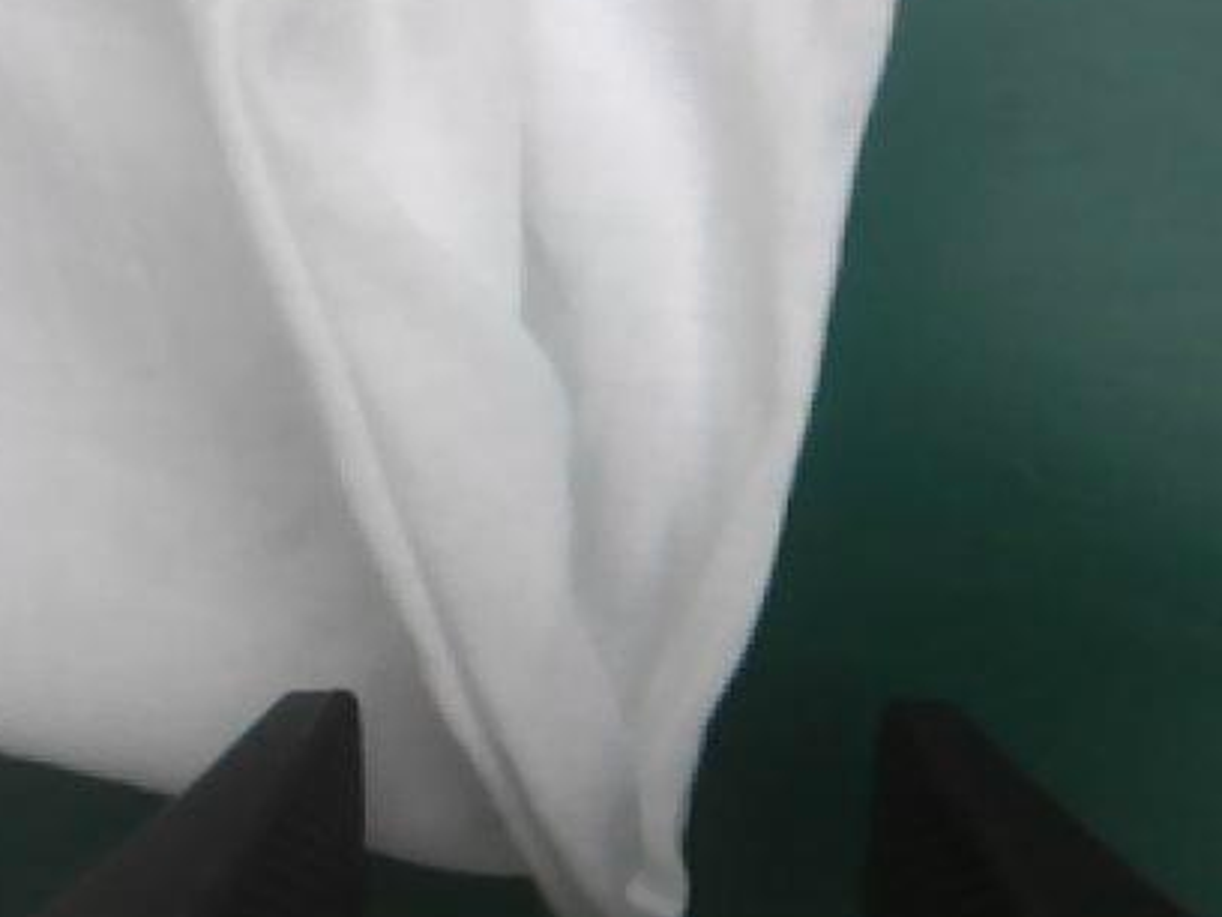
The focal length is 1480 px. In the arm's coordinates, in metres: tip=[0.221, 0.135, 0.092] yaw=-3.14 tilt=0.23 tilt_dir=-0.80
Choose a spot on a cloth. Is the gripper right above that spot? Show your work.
Cloth: at (247, 211)
Where the gripper would land: (624, 770)
Error right in the picture ≈ -0.034 m
Error up in the picture ≈ 0.047 m
Picture right, in the arm's axes = (cos(yaw), sin(yaw)) = (cos(-3.14), sin(-3.14)) = (-1.000, -0.002)
Picture up, in the arm's axes = (-sin(yaw), cos(yaw)) = (0.002, -1.000)
Move = error right * picture right + error up * picture up = -0.034 * (-1.000, -0.002) + 0.047 * (0.002, -1.000) = (0.034, -0.047) m
Goal = tip + move = (0.221, 0.135) + (0.034, -0.047) = (0.255, 0.088) m
Length of the move = sqrt(0.034^2 + (-0.047)^2) = 0.058 m
Lined up (within 0.02 m)? 0.058 >= 0.02, so no
